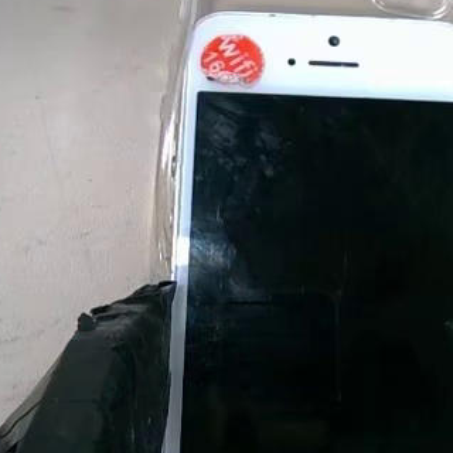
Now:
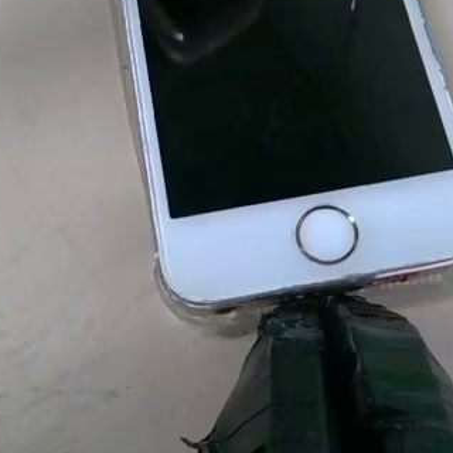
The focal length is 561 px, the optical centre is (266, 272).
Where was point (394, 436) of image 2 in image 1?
on the gripper
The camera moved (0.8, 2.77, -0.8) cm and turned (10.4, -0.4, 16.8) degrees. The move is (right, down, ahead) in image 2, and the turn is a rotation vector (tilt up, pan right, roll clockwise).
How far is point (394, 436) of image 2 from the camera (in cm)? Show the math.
In image 1: it moves with the camera, so can't triangulate
Depth by eye ~ 6.0 cm
